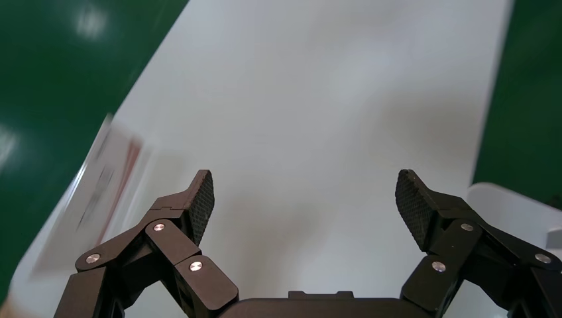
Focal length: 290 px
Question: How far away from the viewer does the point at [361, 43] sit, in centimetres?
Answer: The depth is 51.2 cm.

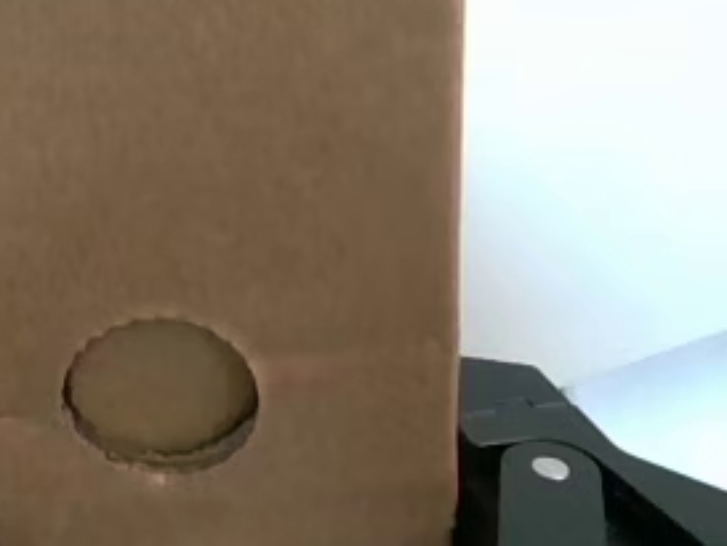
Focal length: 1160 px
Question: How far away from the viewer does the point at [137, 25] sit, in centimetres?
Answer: The depth is 10.4 cm.

